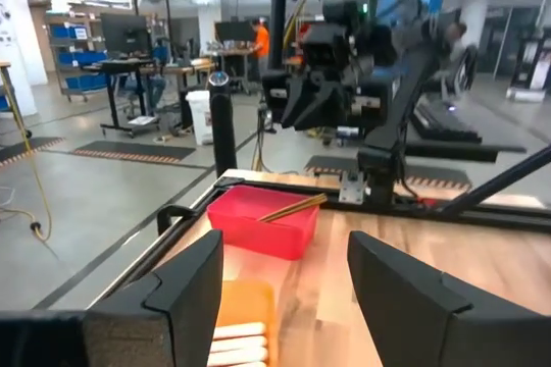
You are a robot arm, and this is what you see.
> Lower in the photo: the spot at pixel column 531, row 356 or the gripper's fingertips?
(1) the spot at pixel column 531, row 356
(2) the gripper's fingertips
(1)
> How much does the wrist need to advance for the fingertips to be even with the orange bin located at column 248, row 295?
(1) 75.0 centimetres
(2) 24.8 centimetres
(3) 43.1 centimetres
(2)
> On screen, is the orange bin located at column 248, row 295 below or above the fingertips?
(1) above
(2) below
(2)
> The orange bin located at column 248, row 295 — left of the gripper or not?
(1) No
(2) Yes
(2)
